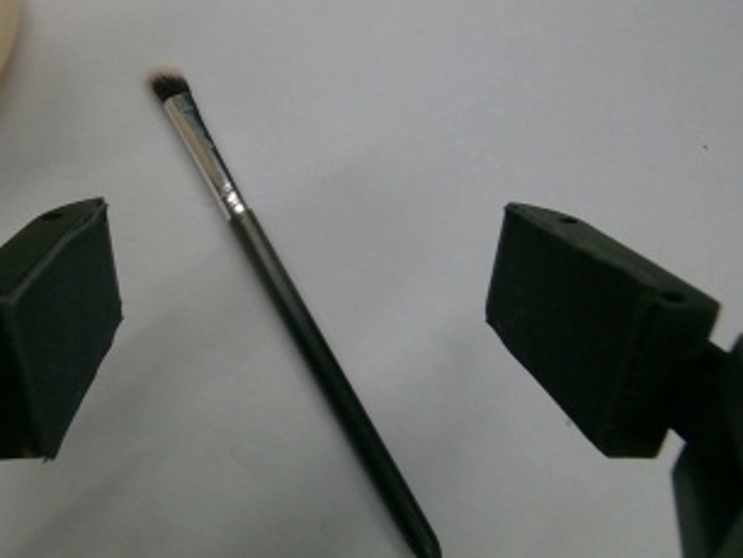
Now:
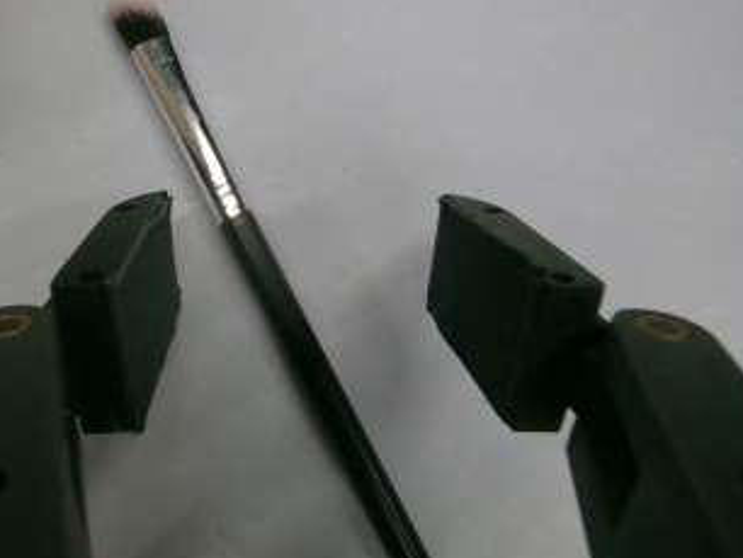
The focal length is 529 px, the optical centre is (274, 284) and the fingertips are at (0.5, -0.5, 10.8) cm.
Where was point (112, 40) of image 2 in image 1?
[150, 96]
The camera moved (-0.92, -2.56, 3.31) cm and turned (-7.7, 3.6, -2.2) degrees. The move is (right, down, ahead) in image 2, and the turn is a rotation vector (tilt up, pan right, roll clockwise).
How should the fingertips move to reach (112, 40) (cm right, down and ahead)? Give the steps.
Match in image 1: (150, 96)
Lens distortion: small
With the camera's turn undone = (150, 96) rotated by (7.7, -3.6, 2.2) degrees = (115, 1)
Disparity in y = 1 − 40 = -39 px
Pixels from centre = 1 − 284 = -283 px
Depth = (focal length × move down − pixels from centre × move ahead) ÷ disparity = (529 × (-2.56) − (-283) × 3.31) ÷ (-39) = (-1354.24 − (-936.73)) ÷ (-39) = -417.51 ÷ (-39) = 10.7 cm
Right of the camera = (x − centre x) × depth ÷ focal length = (112 − 274) × 10.7 ÷ 529 = -3.3 cm
Down from the camera = (y − centre y) × depth ÷ focal length = (40 − 284) × 10.7 ÷ 529 = -4.9 cm
From the fingertips = (right, down, depth) − fingertips = (-3.3, -4.9, 10.7) − (0.5, -0.5, 10.8) = (-3.8, -4.4, -0.1) cm
If I closed now, would that point be between the fingertips? no
